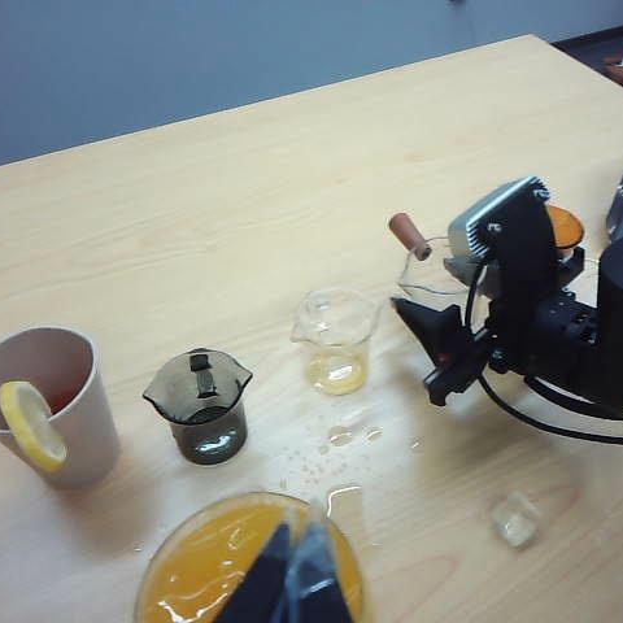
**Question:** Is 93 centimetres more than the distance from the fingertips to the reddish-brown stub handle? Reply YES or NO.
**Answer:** YES.

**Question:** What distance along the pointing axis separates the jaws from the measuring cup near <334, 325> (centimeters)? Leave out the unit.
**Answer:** 36.8

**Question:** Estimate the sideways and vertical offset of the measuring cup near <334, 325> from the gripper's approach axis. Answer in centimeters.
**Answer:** 1.0 left, then 17.2 down

